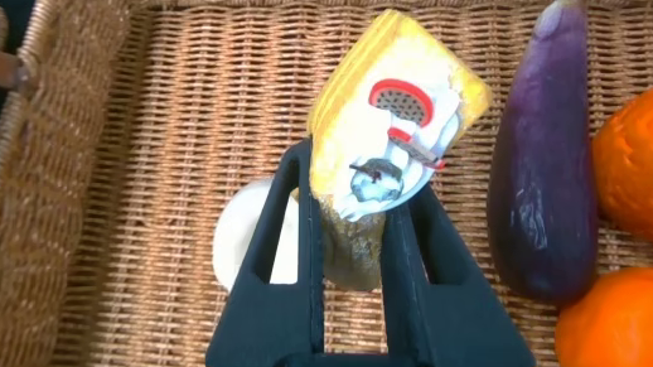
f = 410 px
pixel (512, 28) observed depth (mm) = 244
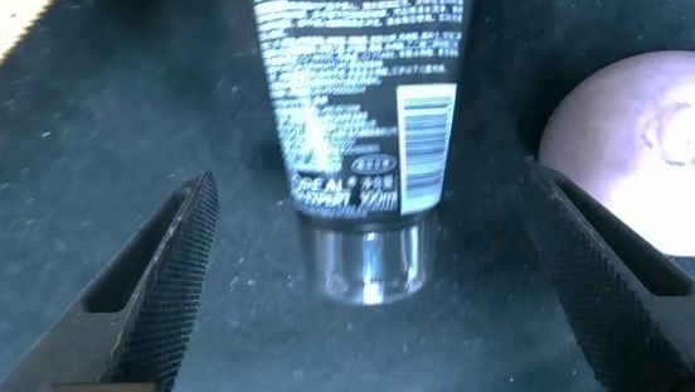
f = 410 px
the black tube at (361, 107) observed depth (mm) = 113
